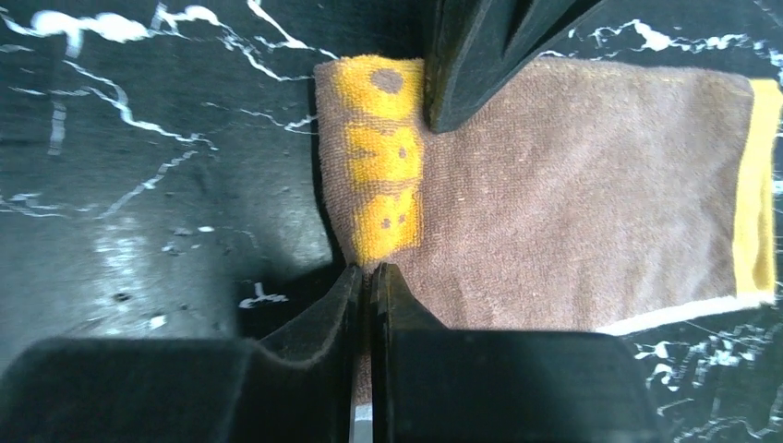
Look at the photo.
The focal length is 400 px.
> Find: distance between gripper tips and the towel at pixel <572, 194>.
10.6 cm
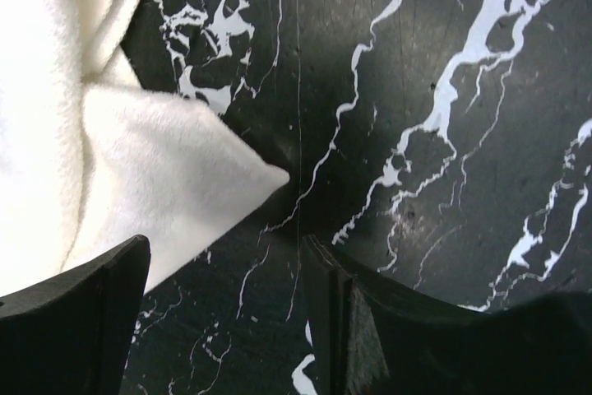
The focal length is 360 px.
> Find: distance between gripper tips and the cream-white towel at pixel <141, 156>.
6.2 cm
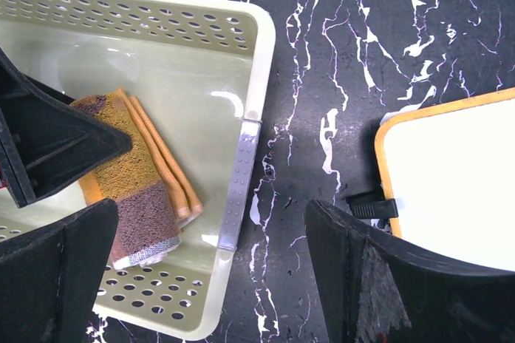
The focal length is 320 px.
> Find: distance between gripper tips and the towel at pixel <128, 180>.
10.8 cm
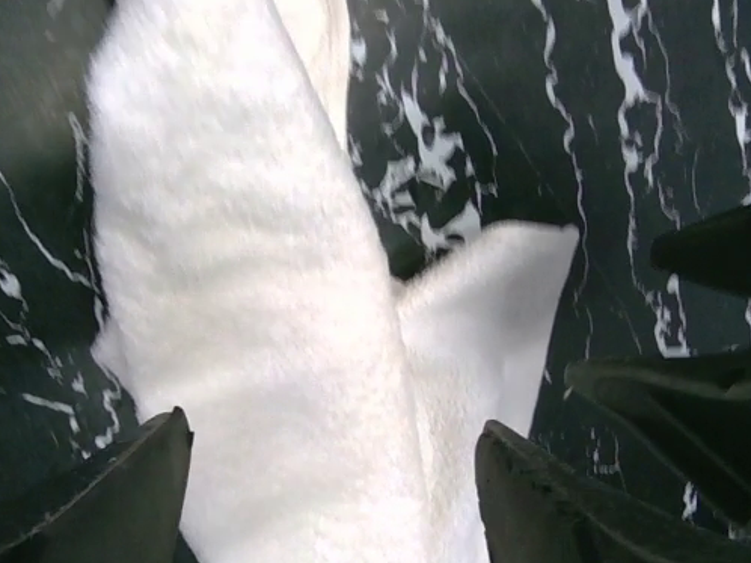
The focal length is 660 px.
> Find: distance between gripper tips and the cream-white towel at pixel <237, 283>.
6.9 cm
